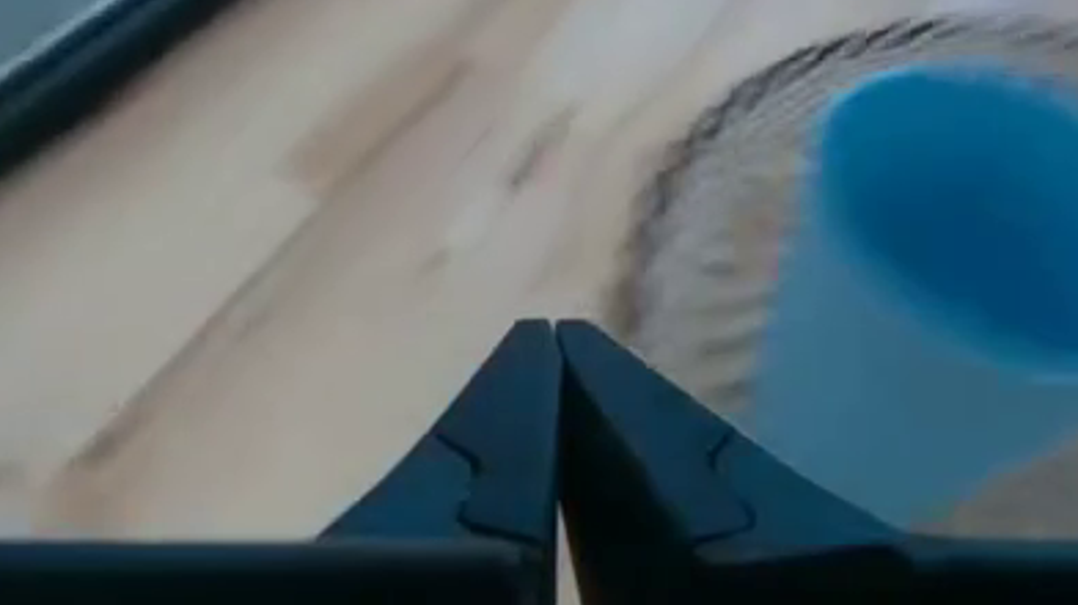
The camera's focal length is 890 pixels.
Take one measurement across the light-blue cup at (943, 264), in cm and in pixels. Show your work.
Physical size: about 8.0 cm
Endpoints: (839, 97), (1052, 440)
Apparent size = sqrt((1052 - 839)^2 + (440 - 97)^2) = 404 px
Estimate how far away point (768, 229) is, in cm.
30.4
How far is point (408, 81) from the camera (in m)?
0.35
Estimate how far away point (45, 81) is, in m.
0.32
